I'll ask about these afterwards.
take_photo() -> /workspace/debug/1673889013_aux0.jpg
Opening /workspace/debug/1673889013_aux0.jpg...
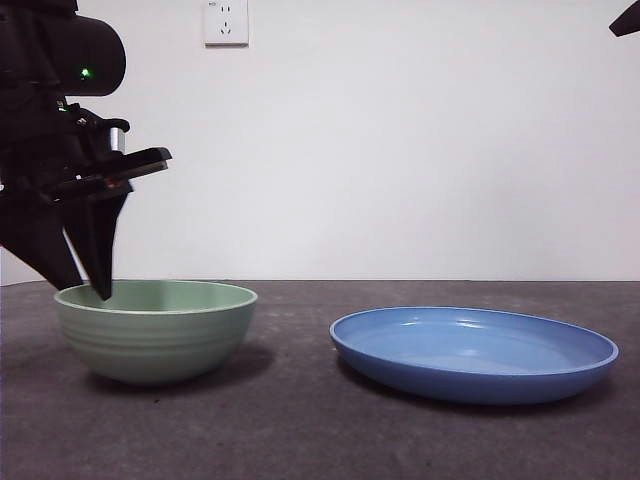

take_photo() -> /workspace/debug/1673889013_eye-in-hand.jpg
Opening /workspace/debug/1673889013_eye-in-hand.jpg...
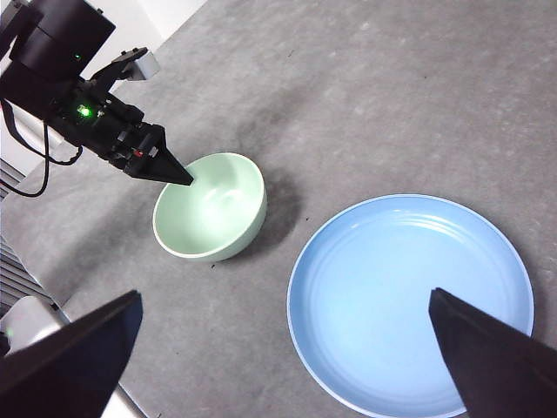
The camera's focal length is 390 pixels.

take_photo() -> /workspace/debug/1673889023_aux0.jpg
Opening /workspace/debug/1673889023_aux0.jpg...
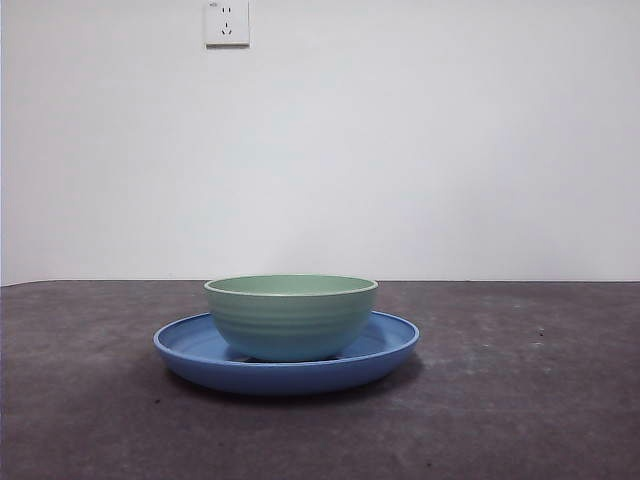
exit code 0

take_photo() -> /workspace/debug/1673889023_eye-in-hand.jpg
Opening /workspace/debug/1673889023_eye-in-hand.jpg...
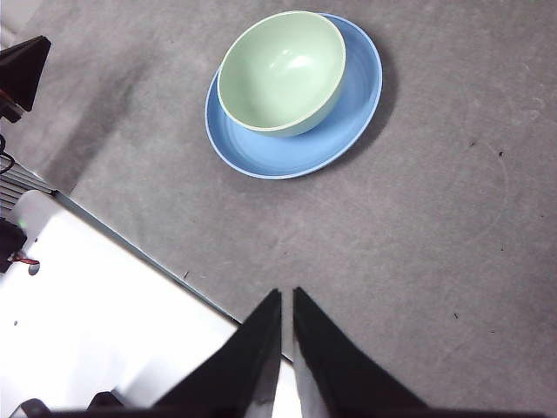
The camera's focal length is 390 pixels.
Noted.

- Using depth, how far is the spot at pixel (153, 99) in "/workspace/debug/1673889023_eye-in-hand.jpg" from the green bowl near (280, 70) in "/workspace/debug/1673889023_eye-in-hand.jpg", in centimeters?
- ~18.7 centimetres
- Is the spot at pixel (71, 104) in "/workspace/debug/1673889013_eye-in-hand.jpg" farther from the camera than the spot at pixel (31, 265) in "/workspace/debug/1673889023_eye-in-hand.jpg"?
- No
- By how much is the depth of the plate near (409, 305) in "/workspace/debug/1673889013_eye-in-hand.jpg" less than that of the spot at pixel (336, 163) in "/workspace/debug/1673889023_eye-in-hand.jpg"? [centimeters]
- 5.7 centimetres
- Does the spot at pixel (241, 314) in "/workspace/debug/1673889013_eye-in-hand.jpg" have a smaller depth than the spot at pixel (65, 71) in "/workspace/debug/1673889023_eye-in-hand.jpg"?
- Yes
